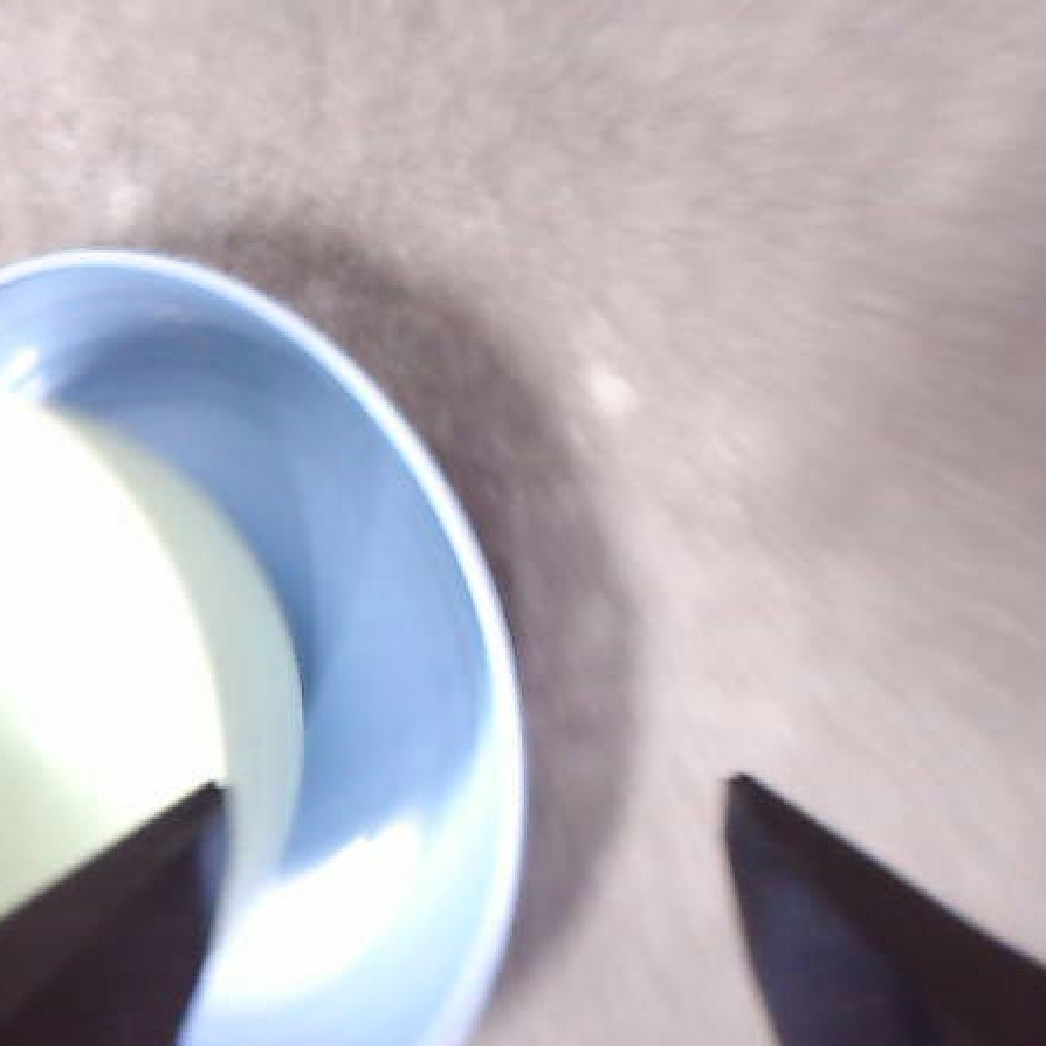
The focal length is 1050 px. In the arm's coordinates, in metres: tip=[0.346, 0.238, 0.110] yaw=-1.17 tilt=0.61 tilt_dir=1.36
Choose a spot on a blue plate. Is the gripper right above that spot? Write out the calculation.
Blue plate: at (342, 995)
Where the gripper would land: (686, 714)
Offset right in the picture ≈ -0.069 m
Offset up in the picture ≈ -0.064 m
Picture right, in the arm's axes = (cos(yaw), sin(yaw)) = (cos(-1.17), sin(-1.17)) = (0.390, -0.921)
Picture up, in the arm's axes = (-sin(yaw), cos(yaw)) = (0.921, 0.390)
Move = offset right × picture right + offset up × picture up = -0.069 × (0.390, -0.921) + (-0.064) × (0.921, 0.390) = (-0.086, 0.039) m
Target = tip + move = (0.346, 0.238) + (-0.086, 0.039) = (0.260, 0.277) m
Length of the move = √((-0.086)² + 0.039²) = 0.094 m
Lined up (within 0.02 m)? 0.094 ≥ 0.02, so no
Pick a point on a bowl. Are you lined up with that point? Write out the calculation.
Bowl: at (3, 637)
Where the gripper would land: (686, 714)
Offset right in the picture ≈ -0.151 m
Offset up in the picture ≈ 0.007 m
Picture right, in the arm's axes = (cos(yaw), sin(yaw)) = (cos(-1.17), sin(-1.17)) = (0.390, -0.921)
Picture up, in the arm's axes = (-sin(yaw), cos(yaw)) = (0.921, 0.390)
Move = offset right × picture right + offset up × picture up = -0.151 × (0.390, -0.921) + 0.007 × (0.921, 0.390) = (-0.052, 0.142) m
Target = tip + move = (0.346, 0.238) + (-0.052, 0.142) = (0.294, 0.380) m
Length of the move = √((-0.052)² + 0.142²) = 0.151 m
Lined up (within 0.02 m)? 0.151 ≥ 0.02, so no
